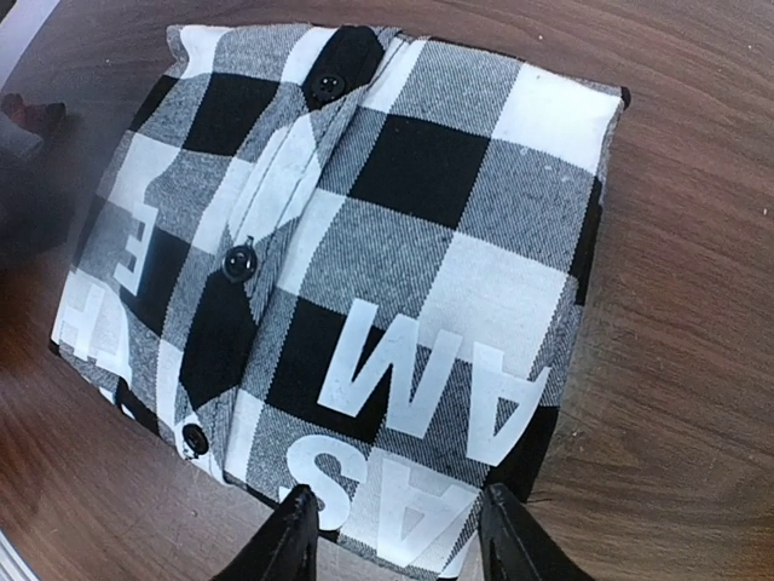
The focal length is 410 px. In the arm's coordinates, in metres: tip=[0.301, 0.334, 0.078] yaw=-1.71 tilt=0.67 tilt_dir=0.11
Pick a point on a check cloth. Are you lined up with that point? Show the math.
Check cloth: pixel (402, 188)
Going straight down, the gripper lands at: (418, 480)
Gap right in the image ≈ -0.001 m
Gap up in the image ≈ 0.094 m
Image right, in the arm's axes = (cos(yaw), sin(yaw)) = (cos(-1.71), sin(-1.71)) = (-0.139, -0.990)
Image up, in the arm's axes = (-sin(yaw), cos(yaw)) = (0.990, -0.139)
Move = gap right × image right + gap up × image up = -0.001 × (-0.139, -0.990) + 0.094 × (0.990, -0.139) = (0.093, -0.012) m
Goal = tip + move = (0.301, 0.334) + (0.093, -0.012) = (0.394, 0.322) m
Distance to move = √(0.093² + (-0.012)²) = 0.094 m
Lined up (within 0.02 m)? 0.094 ≥ 0.02, so no
